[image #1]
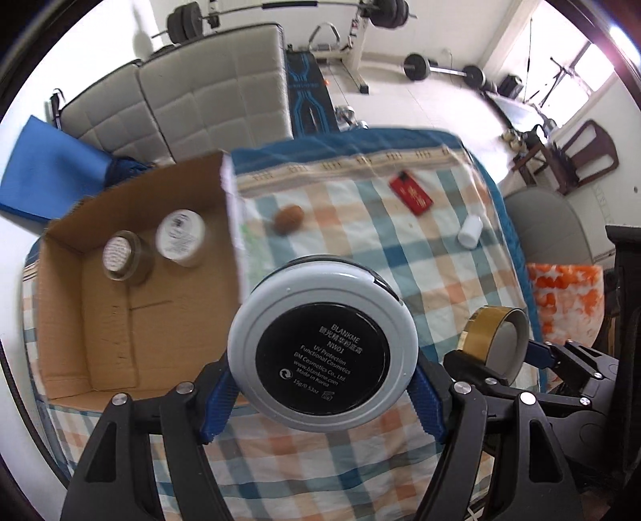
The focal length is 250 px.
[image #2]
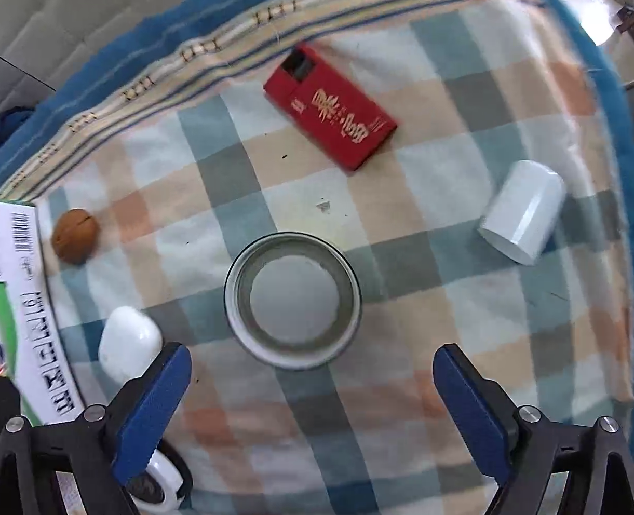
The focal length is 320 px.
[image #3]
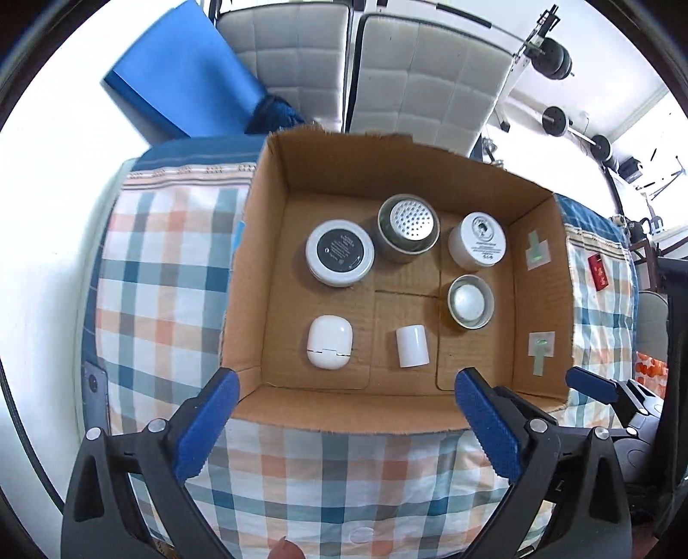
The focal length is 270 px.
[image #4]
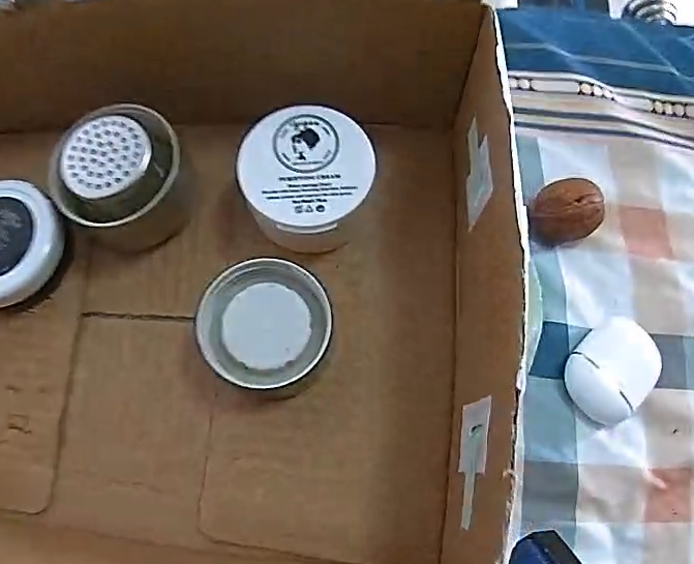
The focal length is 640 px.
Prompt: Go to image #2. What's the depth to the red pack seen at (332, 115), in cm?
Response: Roughly 14.7 centimeters

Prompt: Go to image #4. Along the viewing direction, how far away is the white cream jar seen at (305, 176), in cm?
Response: Roughly 30.1 centimeters

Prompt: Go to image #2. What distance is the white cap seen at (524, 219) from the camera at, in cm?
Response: Roughly 11.9 centimeters

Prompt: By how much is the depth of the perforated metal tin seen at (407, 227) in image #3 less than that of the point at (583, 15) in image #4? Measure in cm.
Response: 11.9 centimeters

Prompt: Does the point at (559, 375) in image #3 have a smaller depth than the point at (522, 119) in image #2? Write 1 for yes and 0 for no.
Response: 0

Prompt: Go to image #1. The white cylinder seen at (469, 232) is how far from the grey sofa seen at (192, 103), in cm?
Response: Roughly 72.0 centimeters

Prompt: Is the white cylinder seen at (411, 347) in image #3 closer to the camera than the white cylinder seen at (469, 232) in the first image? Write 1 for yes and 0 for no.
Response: 1

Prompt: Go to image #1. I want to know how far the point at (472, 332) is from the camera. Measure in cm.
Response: Roughly 14.0 centimeters

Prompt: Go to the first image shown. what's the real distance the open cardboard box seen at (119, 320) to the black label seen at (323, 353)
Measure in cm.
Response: Roughly 35.3 centimeters

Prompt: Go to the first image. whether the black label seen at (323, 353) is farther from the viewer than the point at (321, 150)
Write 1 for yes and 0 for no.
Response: 0

